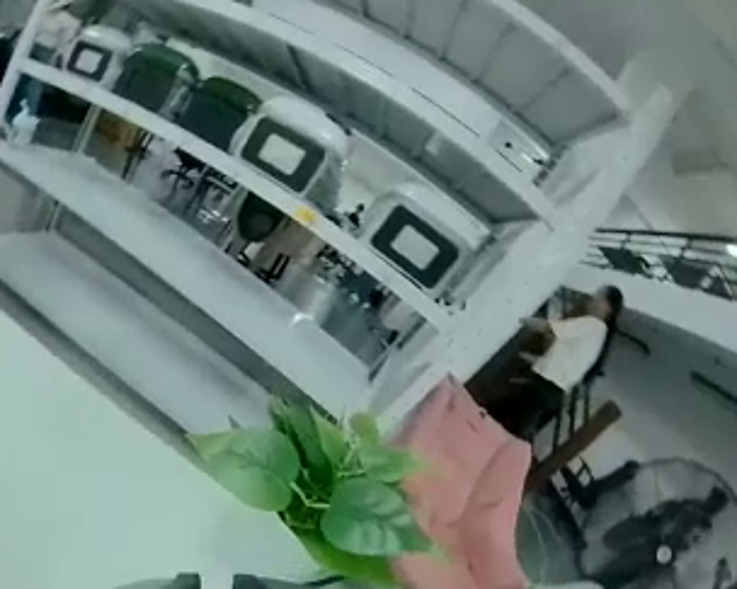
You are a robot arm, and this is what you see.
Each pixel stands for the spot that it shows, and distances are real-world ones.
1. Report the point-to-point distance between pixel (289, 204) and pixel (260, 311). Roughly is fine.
49 centimeters.
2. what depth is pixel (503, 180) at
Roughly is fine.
108 centimeters.
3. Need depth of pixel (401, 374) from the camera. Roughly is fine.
155 centimeters.
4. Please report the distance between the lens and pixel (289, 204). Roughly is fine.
107 centimeters.
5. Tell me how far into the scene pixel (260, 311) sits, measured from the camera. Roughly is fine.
139 centimeters.
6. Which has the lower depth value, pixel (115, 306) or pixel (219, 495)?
Pixel (219, 495).
